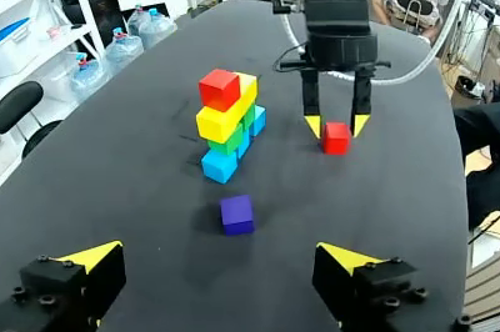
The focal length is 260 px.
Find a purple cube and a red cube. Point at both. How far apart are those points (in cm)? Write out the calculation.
Purple cube: pixel (235, 207), depth ≈ 26.0 cm
Red cube: pixel (219, 87), depth ≈ 24.5 cm
Difference across the image ≈ 11.8 cm
Depth difference = 26.0 - 24.5 = 1.5 cm
Total distance = √(difference across the image² + depth difference²) = √(11.8² + 1.5²) = 11.9 cm
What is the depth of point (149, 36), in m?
1.694
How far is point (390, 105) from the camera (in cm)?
38.1
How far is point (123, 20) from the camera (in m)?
1.786
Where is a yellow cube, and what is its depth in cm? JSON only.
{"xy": [215, 125], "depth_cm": 26.3}
